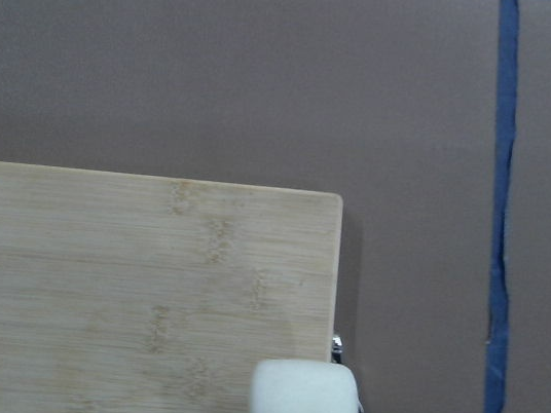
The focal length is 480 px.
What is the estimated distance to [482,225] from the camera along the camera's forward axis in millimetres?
220

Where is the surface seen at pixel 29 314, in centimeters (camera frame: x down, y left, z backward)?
(4.4, 10.1, -19.4)

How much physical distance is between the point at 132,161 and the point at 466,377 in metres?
0.18

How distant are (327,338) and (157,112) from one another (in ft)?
0.41

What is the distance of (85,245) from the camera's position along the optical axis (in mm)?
197

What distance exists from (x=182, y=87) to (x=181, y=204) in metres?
0.06

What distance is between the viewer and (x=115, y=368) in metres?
0.19

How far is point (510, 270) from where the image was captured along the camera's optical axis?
0.22 metres

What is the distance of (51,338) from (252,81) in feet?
0.46

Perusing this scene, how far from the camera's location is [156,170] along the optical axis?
0.22 metres

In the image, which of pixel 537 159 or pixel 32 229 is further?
pixel 537 159

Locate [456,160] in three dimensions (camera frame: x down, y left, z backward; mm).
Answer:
(-21, -84, -223)

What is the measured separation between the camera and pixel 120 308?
0.20 metres

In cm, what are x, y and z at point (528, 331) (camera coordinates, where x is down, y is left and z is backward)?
(5.6, -11.4, -21.6)

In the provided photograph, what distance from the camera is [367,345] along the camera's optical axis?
0.696 ft

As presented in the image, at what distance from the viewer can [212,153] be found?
21.9cm

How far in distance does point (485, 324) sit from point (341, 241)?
0.07 m

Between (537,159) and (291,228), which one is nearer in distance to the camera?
(291,228)

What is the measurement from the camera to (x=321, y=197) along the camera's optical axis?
0.668 ft

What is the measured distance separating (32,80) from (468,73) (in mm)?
204
